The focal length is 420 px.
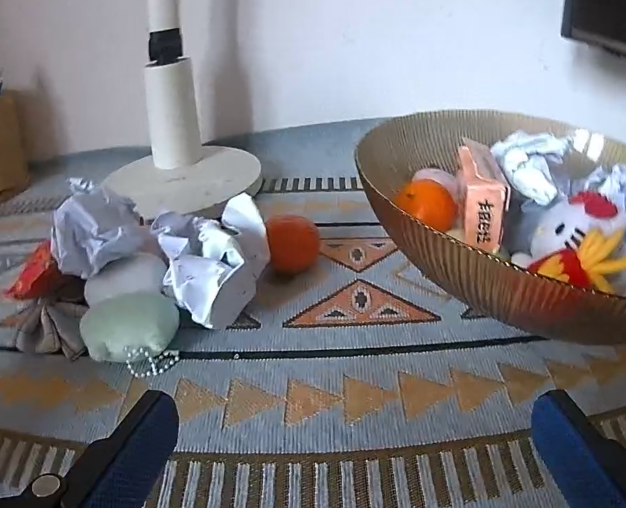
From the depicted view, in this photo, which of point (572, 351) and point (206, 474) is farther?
point (572, 351)

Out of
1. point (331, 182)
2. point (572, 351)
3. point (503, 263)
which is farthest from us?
point (331, 182)

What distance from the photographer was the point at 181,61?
34.2 centimetres

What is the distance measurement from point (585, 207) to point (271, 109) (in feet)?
1.119

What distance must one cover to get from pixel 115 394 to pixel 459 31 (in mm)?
448

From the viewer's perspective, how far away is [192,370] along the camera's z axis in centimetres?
21.6

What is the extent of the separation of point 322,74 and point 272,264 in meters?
0.245

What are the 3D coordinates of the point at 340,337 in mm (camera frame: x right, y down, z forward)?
(15, 47, 235)

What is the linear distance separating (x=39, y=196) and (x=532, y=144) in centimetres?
49.0

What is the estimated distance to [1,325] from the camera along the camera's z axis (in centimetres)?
24.4

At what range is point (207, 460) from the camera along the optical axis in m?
0.171

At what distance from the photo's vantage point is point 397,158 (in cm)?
29.1

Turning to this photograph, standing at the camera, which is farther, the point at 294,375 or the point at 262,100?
the point at 262,100

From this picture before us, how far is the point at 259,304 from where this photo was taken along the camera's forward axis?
0.850 feet

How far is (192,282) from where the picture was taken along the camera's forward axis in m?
0.201

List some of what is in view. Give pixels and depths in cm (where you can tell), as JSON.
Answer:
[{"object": "gold ribbed bowl", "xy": [552, 308], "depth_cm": 16.1}, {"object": "pale green plush", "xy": [128, 327]}, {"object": "white cat plush", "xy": [570, 224], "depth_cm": 18.5}, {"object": "orange carton", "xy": [481, 205], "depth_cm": 21.0}]

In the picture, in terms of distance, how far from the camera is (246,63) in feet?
1.342

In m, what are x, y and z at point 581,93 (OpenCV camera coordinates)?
(0.321, -0.201, 0.412)
